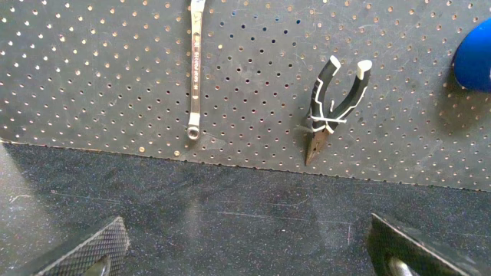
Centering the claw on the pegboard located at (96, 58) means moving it 19.9 cm left and 2.5 cm up.
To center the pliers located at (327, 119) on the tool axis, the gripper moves 9.6 cm right and 4.3 cm down.
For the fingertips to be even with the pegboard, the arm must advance 24.4 cm.
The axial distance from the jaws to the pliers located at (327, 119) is 22.6 cm.
